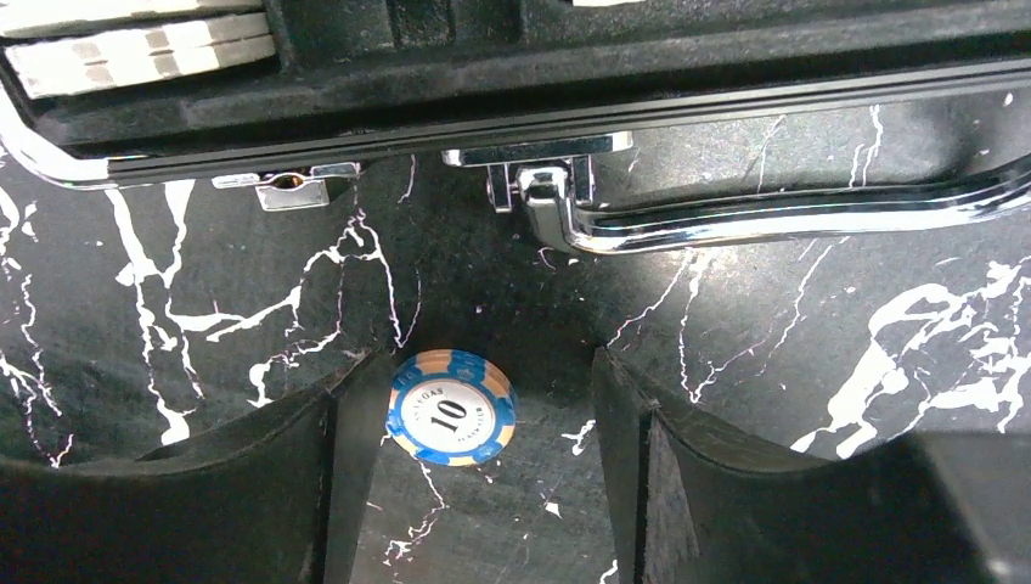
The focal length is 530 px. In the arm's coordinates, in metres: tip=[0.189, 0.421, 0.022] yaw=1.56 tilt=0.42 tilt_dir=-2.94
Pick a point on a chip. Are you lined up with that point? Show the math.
Chip: pixel (452, 400)
Going straight down, the gripper lands at: (490, 352)
Offset right in the image ≈ -0.011 m
Offset up in the image ≈ -0.013 m
Image right, in the arm's axes = (cos(yaw), sin(yaw)) = (cos(1.56), sin(1.56)) = (0.011, 1.000)
Image up, in the arm's axes = (-sin(yaw), cos(yaw)) = (-1.000, 0.011)
Move = offset right × image right + offset up × image up = -0.011 × (0.011, 1.000) + (-0.013) × (-1.000, 0.011) = (0.013, -0.011) m
New position = tip + move = (0.189, 0.421) + (0.013, -0.011) = (0.202, 0.410) m
Length of the move = √(0.013² + (-0.011)²) = 0.017 m
Lined up (within 0.02 m)? 0.017 < 0.02, so yes
